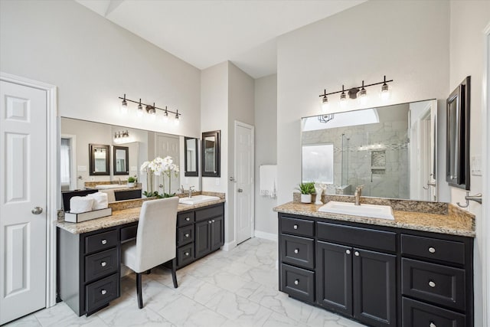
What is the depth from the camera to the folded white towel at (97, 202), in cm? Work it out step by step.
Edges: (86, 196), (108, 196)
Real span across the line of sight: about 22.5 cm
Span in pixels = 108 - 86 = 22 px
Focal length: about 210 px
Distance = focal length * real span / span in pixels = 210 * 22.5 / 22 = 214.8 cm
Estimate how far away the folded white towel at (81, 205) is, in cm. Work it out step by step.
Edges: (69, 204), (93, 204)
Real span across the line of sight: about 22.5 cm
Span in pixels = 93 - 69 = 24 px
Distance = focal length * real span / span in pixels = 210 * 22.5 / 24 = 196.9 cm
